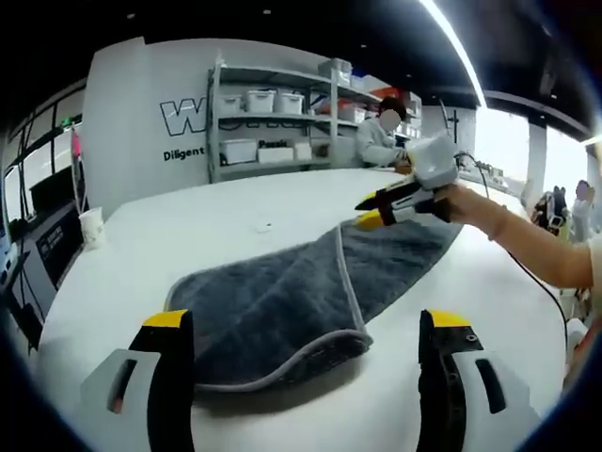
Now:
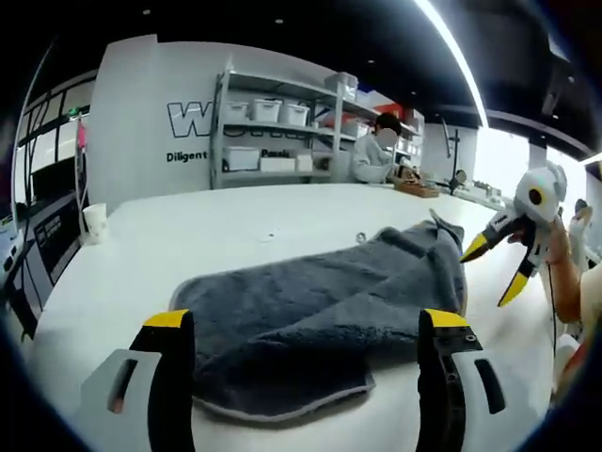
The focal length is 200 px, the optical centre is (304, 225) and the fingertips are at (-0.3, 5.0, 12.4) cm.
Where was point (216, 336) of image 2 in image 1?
[214, 333]
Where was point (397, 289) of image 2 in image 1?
[394, 275]
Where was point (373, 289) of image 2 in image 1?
[370, 275]
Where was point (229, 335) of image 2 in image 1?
[226, 331]
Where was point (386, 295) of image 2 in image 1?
[382, 280]
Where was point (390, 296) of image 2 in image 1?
[387, 281]
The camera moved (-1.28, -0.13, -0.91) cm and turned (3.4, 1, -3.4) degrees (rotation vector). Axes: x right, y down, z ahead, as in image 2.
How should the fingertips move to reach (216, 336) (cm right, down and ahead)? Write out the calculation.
In image 1: (214, 333)
Lens distortion: too large to triangulate
Estimated depth ≈ 15.6 cm
Right of the camera ≈ -8.4 cm
Down from the camera ≈ 10.6 cm
From the fingertips = (right, down, depth) − fingertips = (-8.4, 10.6, 15.6) − (-0.3, 5.0, 12.4) = (-8.1, 5.6, 3.2) cm
Would the fingertips close on that exact spot? no
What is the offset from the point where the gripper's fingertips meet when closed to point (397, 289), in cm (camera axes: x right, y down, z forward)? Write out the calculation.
In image 1: (394, 275)
Lens distortion: too large to triangulate
Estimated depth ≈ 23.8 cm
Right of the camera ≈ 12.4 cm
Down from the camera ≈ 8.6 cm
From the fingertips = (right, down, depth) − fingertips = (12.4, 8.6, 23.8) − (-0.3, 5.0, 12.4) = (12.7, 3.6, 11.4) cm
Would the fingertips close on that exact spot? no
